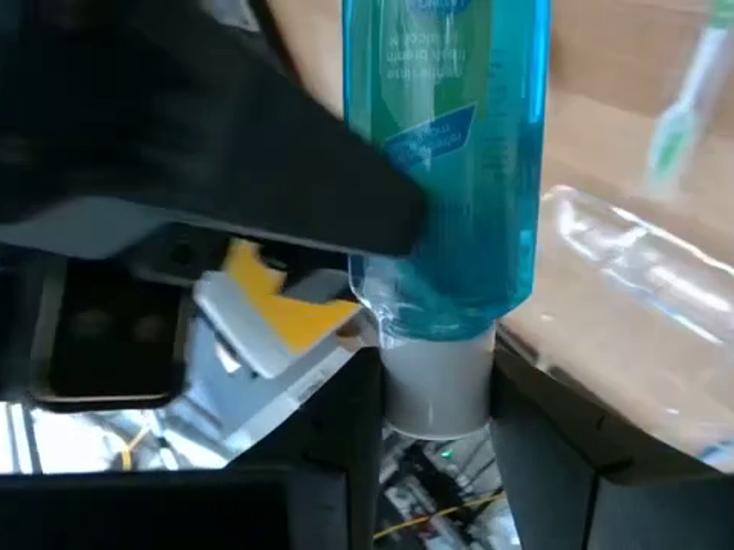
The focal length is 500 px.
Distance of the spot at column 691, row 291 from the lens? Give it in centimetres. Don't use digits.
twenty-six centimetres
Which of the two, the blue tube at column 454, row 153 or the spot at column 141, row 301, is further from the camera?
the spot at column 141, row 301
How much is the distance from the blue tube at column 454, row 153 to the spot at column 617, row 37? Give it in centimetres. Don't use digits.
seventeen centimetres
